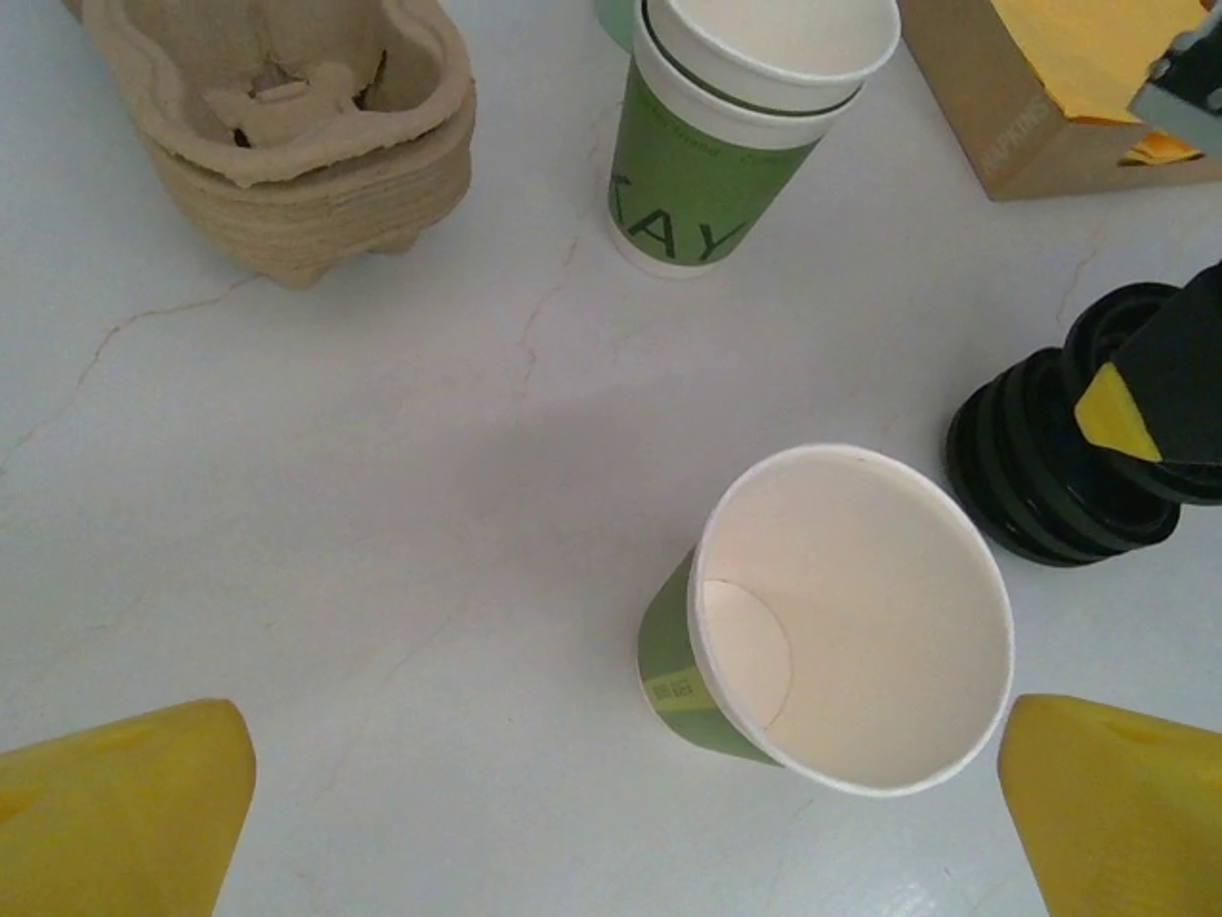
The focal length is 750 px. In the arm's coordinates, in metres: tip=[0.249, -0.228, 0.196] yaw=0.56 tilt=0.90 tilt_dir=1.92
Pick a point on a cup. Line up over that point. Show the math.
Cup: pixel (829, 639)
Going straight down, the gripper lands at: (489, 776)
Offset right in the image ≈ 0.114 m
Offset up in the image ≈ 0.044 m
Image right, in the arm's axes = (cos(yaw), sin(yaw)) = (cos(0.56), sin(0.56)) = (0.847, 0.531)
Image up, in the arm's axes = (-sin(yaw), cos(yaw)) = (-0.531, 0.847)
Move = offset right × image right + offset up × image up = 0.114 × (0.847, 0.531) + 0.044 × (-0.531, 0.847) = (0.073, 0.098) m
New position = tip + move = (0.249, -0.228) + (0.073, 0.098) = (0.322, -0.130) m
Length of the move = √(0.073² + 0.098²) = 0.122 m
Already lined up (within 0.02 m)? 0.122 ≥ 0.02, so no
